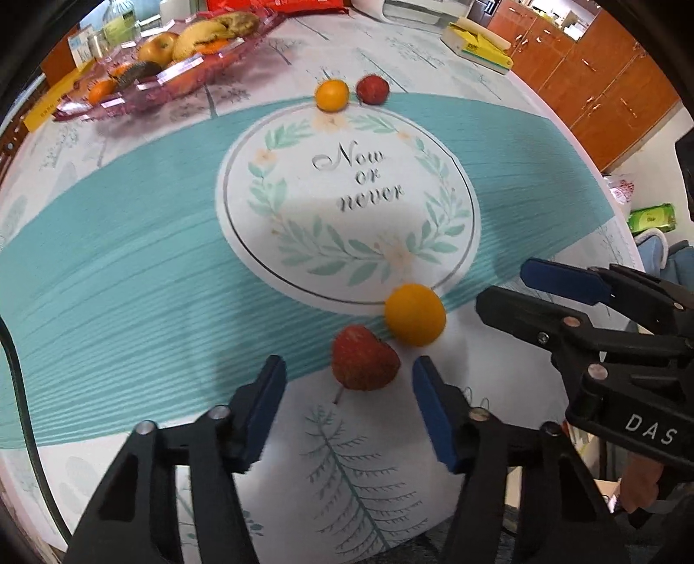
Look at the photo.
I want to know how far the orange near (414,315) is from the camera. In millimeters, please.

129 millimeters

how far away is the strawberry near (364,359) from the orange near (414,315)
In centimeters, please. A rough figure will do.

3 centimeters

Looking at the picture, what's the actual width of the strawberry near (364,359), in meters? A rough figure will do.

0.03 meters

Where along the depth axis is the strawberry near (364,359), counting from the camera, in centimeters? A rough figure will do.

12 centimeters

